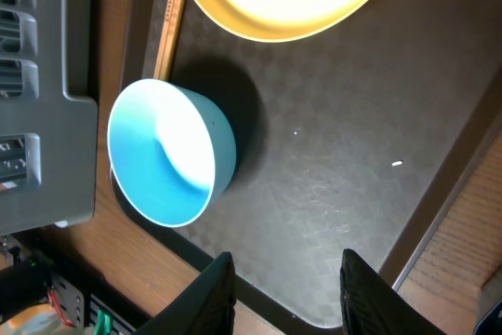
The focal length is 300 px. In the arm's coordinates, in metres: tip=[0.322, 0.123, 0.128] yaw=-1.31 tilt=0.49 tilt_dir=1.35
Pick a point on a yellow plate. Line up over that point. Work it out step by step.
Yellow plate: at (260, 20)
Going straight down, the gripper lands at: (365, 179)
Offset right in the image ≈ -0.082 m
Offset up in the image ≈ 0.113 m
Image right, in the arm's axes = (cos(yaw), sin(yaw)) = (cos(-1.31), sin(-1.31)) = (0.258, -0.966)
Image up, in the arm's axes = (-sin(yaw), cos(yaw)) = (0.966, 0.258)
Move = offset right × image right + offset up × image up = -0.082 × (0.258, -0.966) + 0.113 × (0.966, 0.258) = (0.088, 0.108) m
New position = tip + move = (0.322, 0.123) + (0.088, 0.108) = (0.410, 0.231) m
Distance to move = √(0.088² + 0.108²) = 0.139 m
Already lined up (within 0.02 m)? 0.139 ≥ 0.02, so no
